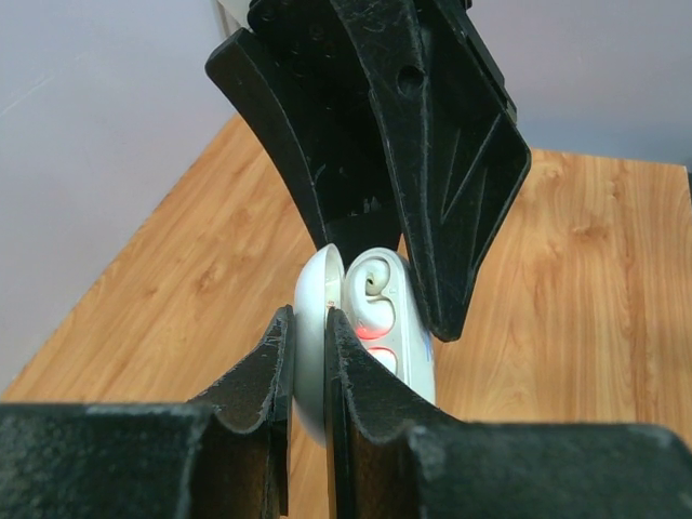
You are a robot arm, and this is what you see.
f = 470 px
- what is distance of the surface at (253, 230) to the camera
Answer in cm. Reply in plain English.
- The range from the camera to the surface at (253, 230) is 64.4 centimeters.
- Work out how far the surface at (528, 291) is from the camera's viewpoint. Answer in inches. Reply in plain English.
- The surface at (528, 291) lies at roughly 21.5 inches from the camera.
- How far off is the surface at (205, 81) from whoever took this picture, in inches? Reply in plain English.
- Measured from the camera, the surface at (205, 81) is 29.7 inches away.
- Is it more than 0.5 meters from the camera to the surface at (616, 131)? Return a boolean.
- true
